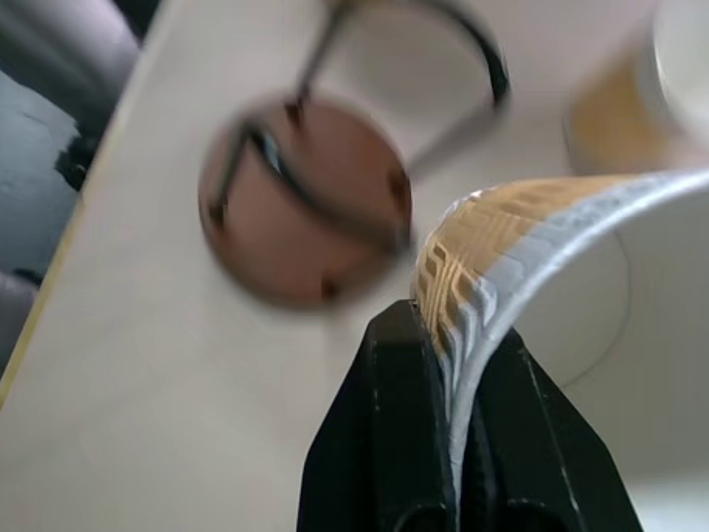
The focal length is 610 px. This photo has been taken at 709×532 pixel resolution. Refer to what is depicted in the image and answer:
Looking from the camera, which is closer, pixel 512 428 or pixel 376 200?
pixel 512 428

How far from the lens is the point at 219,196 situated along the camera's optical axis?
290 mm

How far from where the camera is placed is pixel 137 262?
0.282 meters

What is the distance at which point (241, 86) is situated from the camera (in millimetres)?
309

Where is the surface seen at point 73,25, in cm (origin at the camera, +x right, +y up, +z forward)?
(-20.4, 17.5, 43.7)

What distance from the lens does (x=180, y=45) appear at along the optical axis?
30.3 cm

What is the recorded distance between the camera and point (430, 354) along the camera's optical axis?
0.073m

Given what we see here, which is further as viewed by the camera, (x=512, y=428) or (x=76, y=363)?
(x=76, y=363)

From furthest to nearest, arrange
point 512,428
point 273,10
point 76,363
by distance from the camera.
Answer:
point 273,10 → point 76,363 → point 512,428

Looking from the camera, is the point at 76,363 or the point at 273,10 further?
the point at 273,10

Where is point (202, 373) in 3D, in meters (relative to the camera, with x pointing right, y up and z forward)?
(-0.070, -0.049, 0.284)

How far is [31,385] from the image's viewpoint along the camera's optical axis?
26.3 cm

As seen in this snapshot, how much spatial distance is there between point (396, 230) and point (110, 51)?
320mm

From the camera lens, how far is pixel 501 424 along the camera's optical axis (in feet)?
0.210

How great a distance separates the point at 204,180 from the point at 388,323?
23.0cm

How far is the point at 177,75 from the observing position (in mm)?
300

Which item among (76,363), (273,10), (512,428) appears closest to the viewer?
(512,428)

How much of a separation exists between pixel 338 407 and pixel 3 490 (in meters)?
0.244

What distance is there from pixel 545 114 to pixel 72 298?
27.7cm

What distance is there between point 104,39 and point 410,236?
321 millimetres

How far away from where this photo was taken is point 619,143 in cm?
32.8

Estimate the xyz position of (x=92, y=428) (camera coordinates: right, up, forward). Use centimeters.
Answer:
(-11.4, -7.1, 26.7)

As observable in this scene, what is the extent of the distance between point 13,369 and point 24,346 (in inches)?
0.41
